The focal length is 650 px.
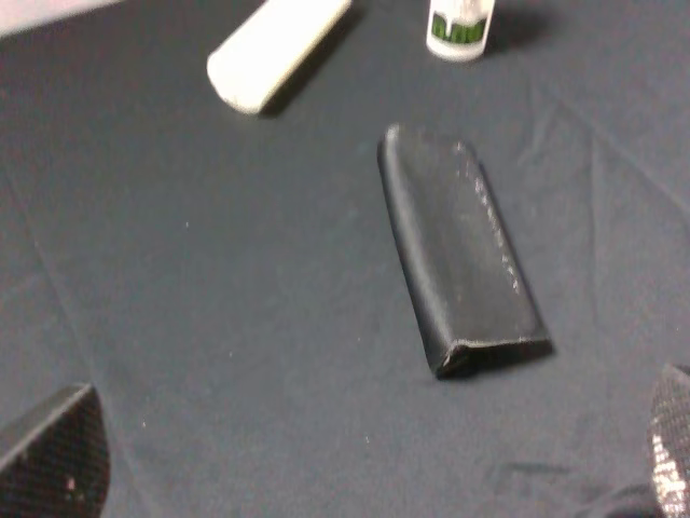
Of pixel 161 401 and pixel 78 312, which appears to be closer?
pixel 161 401

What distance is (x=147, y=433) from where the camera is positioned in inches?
15.13

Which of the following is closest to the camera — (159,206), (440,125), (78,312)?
(78,312)

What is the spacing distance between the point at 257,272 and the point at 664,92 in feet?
1.201

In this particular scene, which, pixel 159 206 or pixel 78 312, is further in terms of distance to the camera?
pixel 159 206

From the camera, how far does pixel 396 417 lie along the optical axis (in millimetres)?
390

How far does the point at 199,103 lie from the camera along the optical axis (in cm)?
53.7

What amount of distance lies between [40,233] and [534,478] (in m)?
0.361

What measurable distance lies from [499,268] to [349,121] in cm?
18.5

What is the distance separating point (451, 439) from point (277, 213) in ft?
0.654

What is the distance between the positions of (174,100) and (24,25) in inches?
6.91

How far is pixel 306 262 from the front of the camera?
0.451m

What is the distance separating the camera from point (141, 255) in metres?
0.454

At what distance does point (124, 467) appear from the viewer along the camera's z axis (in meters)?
0.373

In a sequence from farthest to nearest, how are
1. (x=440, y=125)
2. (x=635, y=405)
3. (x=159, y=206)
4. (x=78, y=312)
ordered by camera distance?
(x=440, y=125)
(x=159, y=206)
(x=78, y=312)
(x=635, y=405)

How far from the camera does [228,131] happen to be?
519 mm

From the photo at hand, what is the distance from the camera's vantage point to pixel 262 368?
40.7 centimetres

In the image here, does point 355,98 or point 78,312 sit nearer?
point 78,312

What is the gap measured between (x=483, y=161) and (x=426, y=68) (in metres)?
0.111

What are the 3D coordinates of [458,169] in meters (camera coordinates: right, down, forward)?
(0.081, -0.061, 0.466)

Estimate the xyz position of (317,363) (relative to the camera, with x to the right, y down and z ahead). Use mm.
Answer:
(-17, 67, 409)

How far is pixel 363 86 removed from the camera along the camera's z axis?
0.546 meters

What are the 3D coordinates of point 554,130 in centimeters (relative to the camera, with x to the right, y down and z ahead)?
(16.5, -9.9, 51.9)
